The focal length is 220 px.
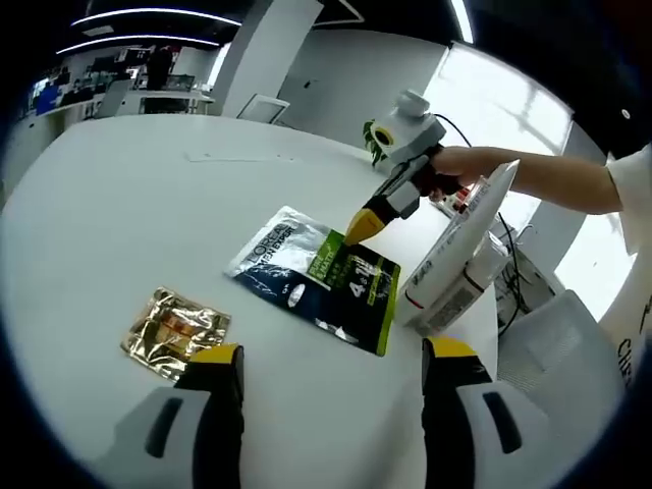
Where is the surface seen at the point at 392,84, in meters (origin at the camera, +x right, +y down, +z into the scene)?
(0.769, -1.983, 2.046)

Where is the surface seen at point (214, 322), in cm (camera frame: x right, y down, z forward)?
(-8.2, 5.5, 12.8)

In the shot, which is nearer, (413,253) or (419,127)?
(419,127)

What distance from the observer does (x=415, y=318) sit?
201mm

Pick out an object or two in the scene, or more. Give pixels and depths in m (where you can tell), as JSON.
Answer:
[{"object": "large white printed pack", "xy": [457, 251], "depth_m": 0.153}, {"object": "small gold foil sachet", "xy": [172, 326], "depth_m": 0.108}, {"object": "round white table", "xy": [122, 204]}]

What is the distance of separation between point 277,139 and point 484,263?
72.5 cm

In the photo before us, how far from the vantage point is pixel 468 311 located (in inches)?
11.13

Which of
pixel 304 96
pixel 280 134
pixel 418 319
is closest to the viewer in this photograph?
pixel 418 319

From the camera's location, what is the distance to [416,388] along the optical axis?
5.70 inches

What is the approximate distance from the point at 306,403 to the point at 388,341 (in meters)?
0.100

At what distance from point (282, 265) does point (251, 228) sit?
0.202 feet

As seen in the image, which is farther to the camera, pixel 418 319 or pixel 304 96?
pixel 304 96

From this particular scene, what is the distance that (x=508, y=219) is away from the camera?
5.667 feet

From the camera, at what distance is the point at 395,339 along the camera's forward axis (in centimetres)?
18.5

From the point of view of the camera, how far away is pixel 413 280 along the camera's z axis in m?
0.192

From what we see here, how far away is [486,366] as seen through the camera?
192 millimetres

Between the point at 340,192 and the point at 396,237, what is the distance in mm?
159

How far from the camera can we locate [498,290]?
1.642 m
